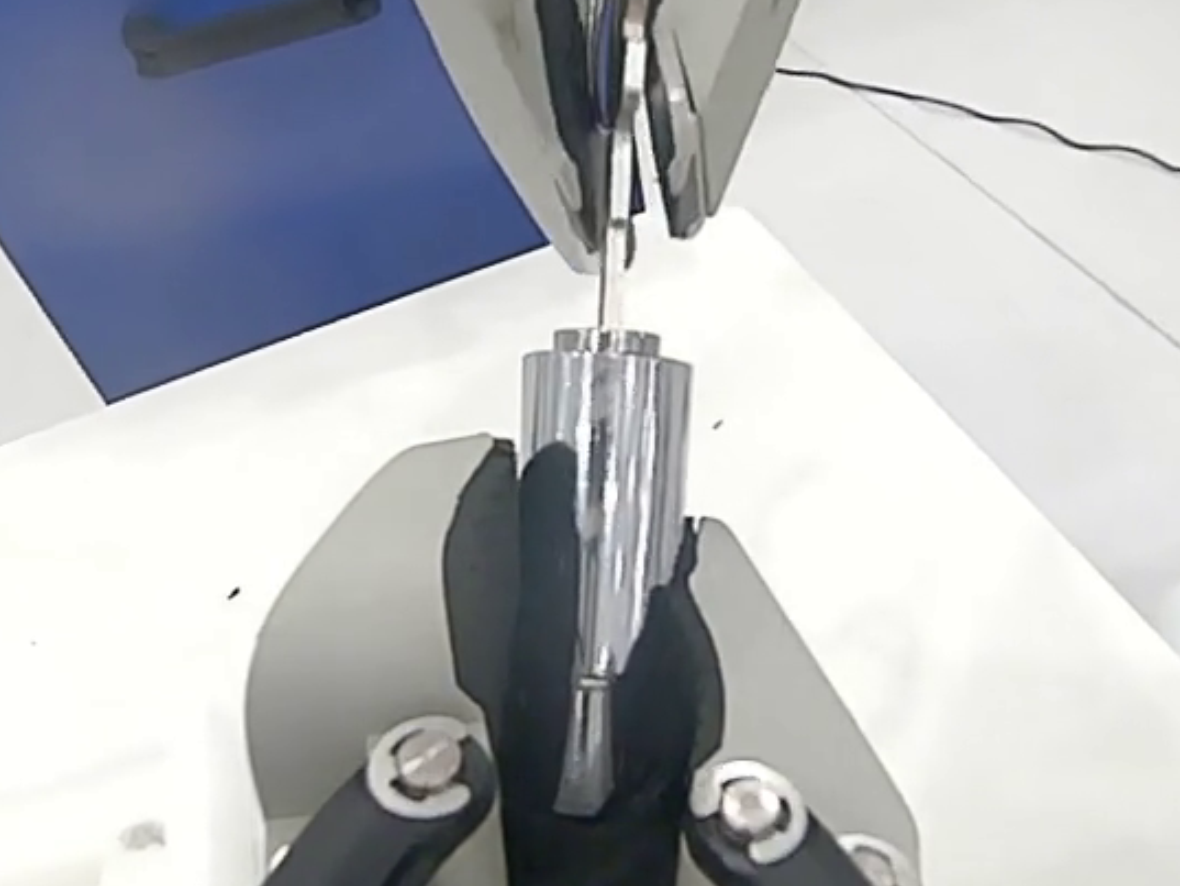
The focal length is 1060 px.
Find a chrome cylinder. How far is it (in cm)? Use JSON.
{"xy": [609, 399], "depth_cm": 11.1}
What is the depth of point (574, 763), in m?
0.106
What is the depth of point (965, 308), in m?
1.511
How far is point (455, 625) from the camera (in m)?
0.100
